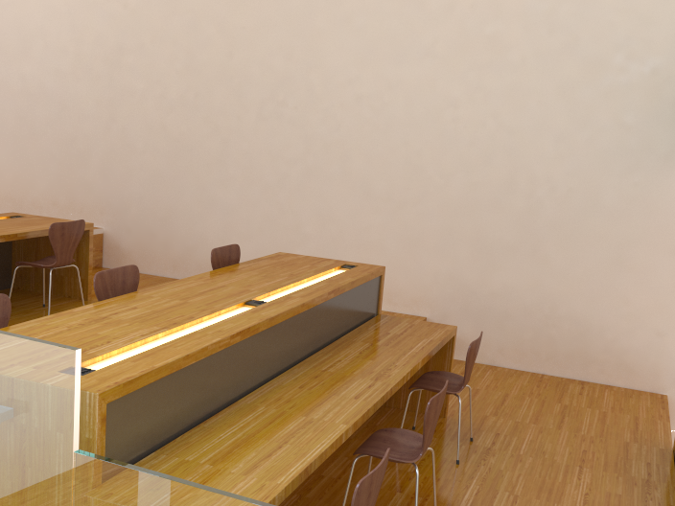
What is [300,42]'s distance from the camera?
711 centimetres

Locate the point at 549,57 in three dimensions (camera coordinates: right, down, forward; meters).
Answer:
(1.59, -1.46, 6.47)

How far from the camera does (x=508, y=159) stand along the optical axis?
21.8 feet

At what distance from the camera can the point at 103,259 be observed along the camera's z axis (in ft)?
26.3

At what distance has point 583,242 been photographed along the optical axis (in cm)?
653

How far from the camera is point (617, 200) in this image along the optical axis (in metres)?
6.42

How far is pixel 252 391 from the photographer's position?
379cm

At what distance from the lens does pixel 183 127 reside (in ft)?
24.8

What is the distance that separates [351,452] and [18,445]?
7.99 ft

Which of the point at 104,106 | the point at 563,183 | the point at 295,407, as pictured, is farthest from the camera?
the point at 104,106

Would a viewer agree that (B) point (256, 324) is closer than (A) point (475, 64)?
Yes

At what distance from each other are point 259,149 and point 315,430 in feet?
14.3

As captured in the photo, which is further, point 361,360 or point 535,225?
point 535,225

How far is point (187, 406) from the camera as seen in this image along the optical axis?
3.22 m

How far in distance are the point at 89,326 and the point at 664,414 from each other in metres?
4.24

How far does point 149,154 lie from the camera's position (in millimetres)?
7710

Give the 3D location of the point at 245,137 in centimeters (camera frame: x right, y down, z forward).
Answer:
(-79, -99, 737)

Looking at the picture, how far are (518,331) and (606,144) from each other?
158cm

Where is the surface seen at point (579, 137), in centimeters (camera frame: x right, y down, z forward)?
(182, -87, 646)

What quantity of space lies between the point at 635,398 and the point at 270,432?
3906 mm

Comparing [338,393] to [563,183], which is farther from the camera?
[563,183]

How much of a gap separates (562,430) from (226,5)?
4436 millimetres

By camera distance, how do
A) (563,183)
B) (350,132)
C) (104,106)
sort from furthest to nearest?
(104,106)
(350,132)
(563,183)
